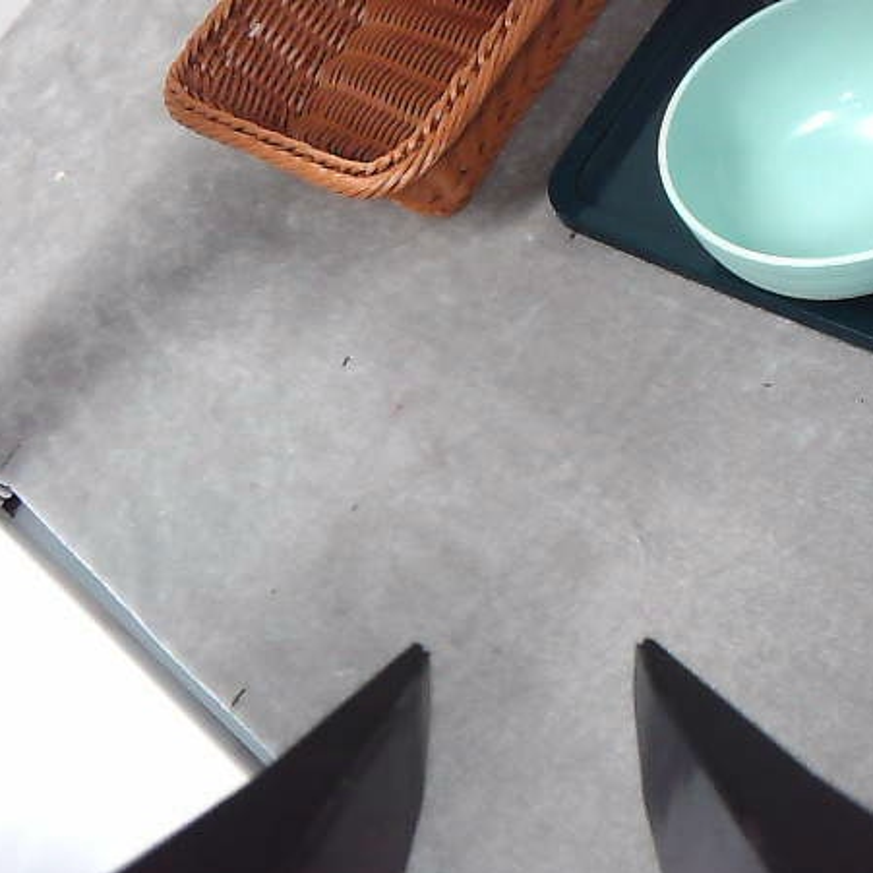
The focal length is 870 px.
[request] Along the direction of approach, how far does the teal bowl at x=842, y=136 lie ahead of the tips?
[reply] 268 mm
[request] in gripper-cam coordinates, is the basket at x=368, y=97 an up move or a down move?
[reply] up
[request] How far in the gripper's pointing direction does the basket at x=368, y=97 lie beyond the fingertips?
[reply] 401 mm
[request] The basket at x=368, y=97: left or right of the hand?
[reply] left
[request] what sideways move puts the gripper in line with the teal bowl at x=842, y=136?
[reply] right: 125 mm
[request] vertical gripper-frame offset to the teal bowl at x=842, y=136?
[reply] up: 67 mm
